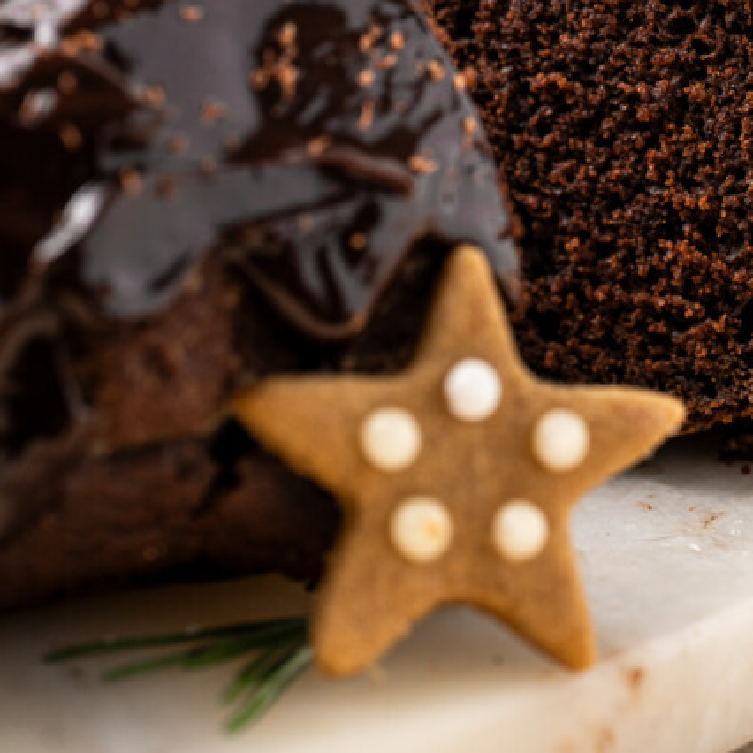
Next, the distance between the sliced chocolate cake at x=692, y=83 and the star-shaped gingerbread cookie at x=455, y=479. No need to be exact.
Answer: About 79 millimetres.
would the star-shaped gingerbread cookie at x=455, y=479 be more than 30 millimetres across
Answer: Yep.
Distance from camera: which is greater, the rosemary sprig at x=209, y=651 or the sliced chocolate cake at x=692, y=83?
Answer: The sliced chocolate cake.
